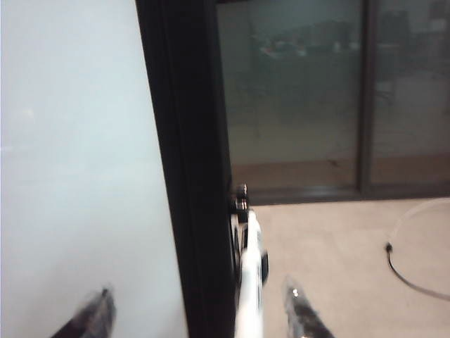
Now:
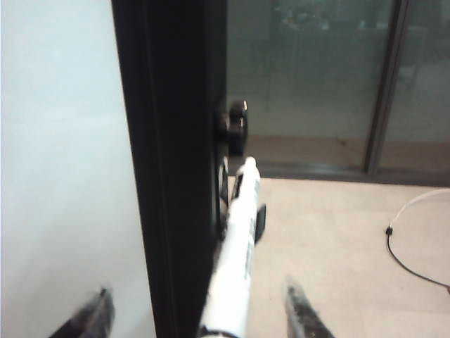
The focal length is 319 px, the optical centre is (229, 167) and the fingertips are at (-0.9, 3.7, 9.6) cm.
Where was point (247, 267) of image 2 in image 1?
[259, 305]
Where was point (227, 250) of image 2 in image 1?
[243, 293]
